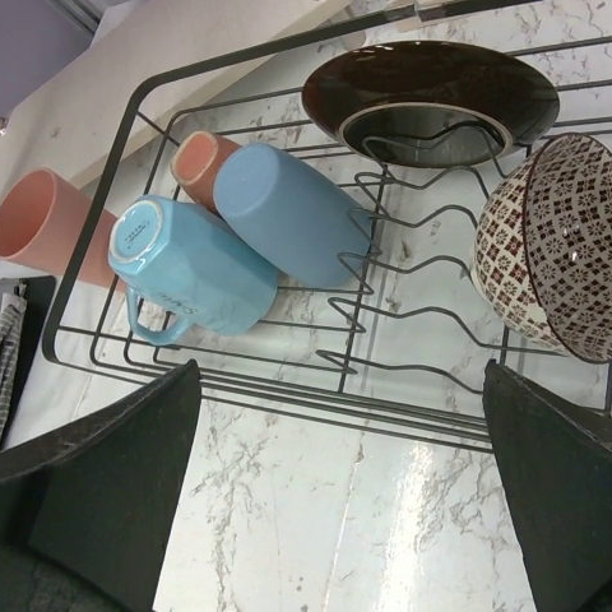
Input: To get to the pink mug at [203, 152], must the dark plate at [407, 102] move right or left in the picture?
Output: left
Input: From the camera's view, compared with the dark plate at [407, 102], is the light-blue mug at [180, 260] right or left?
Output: left
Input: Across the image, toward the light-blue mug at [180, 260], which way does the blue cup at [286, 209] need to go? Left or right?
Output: left
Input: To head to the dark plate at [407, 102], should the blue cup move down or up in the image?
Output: up
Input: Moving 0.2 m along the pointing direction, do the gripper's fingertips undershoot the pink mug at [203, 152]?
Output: yep
